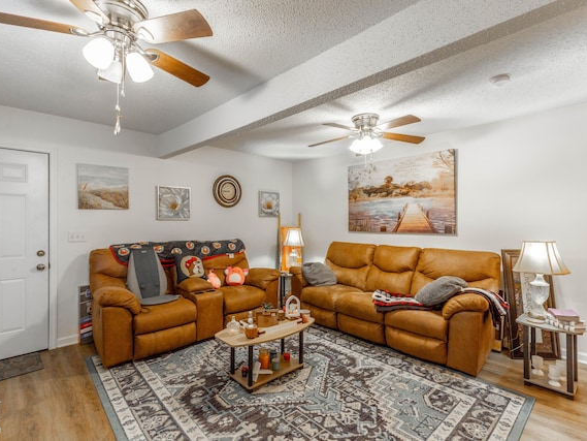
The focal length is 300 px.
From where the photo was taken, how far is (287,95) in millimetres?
2125

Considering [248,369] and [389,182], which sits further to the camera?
[389,182]

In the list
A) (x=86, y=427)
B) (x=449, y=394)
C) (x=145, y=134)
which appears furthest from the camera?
(x=145, y=134)

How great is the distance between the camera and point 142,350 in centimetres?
269

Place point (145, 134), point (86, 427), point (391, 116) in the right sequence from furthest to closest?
point (145, 134)
point (391, 116)
point (86, 427)

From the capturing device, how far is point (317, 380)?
2441mm

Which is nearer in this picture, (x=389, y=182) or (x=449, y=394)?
(x=449, y=394)

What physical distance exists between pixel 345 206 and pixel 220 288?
2.26 m

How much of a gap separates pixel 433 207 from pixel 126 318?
3580 mm

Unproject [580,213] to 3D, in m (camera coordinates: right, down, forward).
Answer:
(2.68, -0.07, 2.89)

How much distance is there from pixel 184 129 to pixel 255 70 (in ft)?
4.88

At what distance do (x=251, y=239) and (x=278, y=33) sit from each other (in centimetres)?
347

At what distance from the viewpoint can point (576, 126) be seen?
2.89m

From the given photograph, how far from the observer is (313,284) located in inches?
154

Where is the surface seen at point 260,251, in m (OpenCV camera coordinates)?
(-0.56, 0.52, 4.98)

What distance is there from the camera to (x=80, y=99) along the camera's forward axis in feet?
8.66

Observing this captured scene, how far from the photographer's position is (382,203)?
13.8 feet

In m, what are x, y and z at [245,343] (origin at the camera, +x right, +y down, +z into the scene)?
(-0.36, 0.91, 2.21)

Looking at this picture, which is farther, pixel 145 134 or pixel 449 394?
pixel 145 134

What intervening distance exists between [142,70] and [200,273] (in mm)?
2567

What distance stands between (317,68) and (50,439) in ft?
9.33

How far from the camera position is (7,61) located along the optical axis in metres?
1.98

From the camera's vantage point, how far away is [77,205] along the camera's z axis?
320 cm
